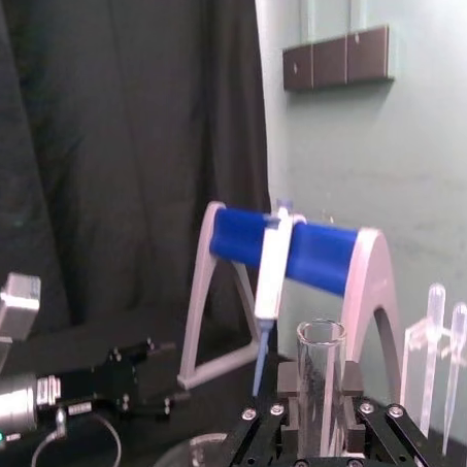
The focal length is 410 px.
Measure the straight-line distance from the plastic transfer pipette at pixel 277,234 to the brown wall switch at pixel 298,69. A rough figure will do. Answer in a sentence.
Measured point to point, the plastic transfer pipette at pixel 277,234 and the brown wall switch at pixel 298,69 are 56 centimetres apart.

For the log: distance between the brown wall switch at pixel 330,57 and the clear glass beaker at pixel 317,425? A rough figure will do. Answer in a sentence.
The 3D distance between the brown wall switch at pixel 330,57 and the clear glass beaker at pixel 317,425 comes to 82 centimetres.

